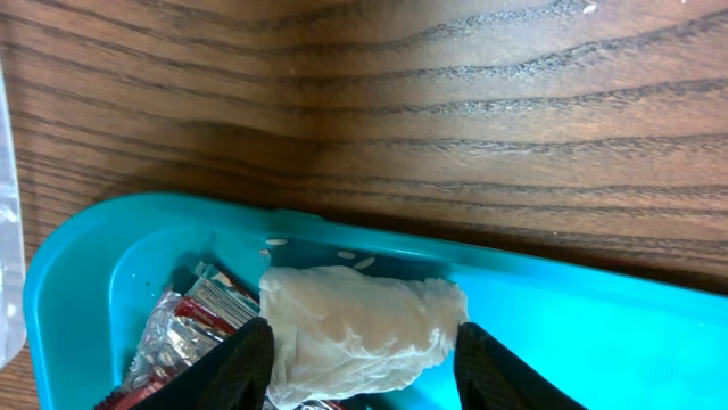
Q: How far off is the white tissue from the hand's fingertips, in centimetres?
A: approximately 0.3 centimetres
